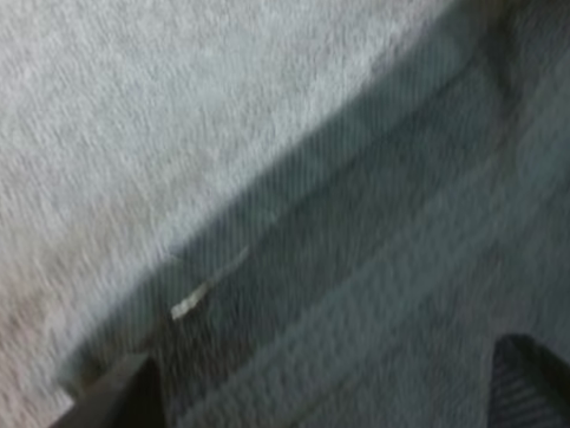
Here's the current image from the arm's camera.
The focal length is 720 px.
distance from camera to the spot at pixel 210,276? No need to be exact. ~24 centimetres.
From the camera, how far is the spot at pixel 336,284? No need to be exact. ~25 centimetres.
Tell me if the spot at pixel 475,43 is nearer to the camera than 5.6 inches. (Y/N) N.
